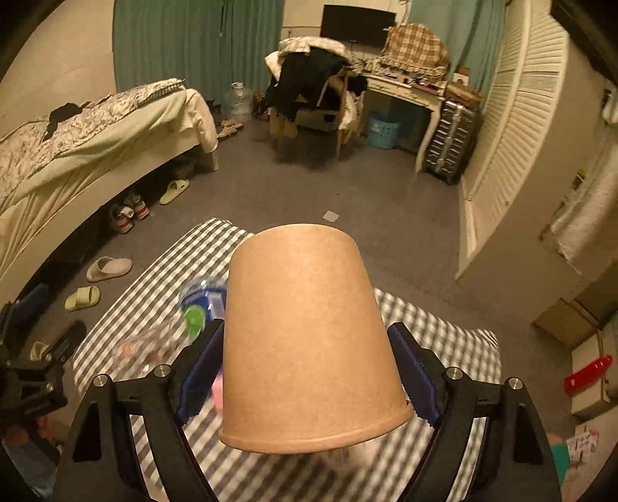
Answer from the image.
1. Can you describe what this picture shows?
A gripper holds an upside-down paper cup above a checked cloth in a bedroom with a bed, a cluttered desk, a chair piled with clothes, and shoes on the floor.
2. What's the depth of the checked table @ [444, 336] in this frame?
About 29.3 centimetres
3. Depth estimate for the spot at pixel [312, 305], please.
About 8.6 centimetres
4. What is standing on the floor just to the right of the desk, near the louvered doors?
It is a dark suitcase.
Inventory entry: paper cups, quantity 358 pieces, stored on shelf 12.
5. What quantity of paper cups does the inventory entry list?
The entry lists 358 pieces.
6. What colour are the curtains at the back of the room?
The curtains are teal green.
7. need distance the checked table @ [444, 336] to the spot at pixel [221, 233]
About 39.6 centimetres
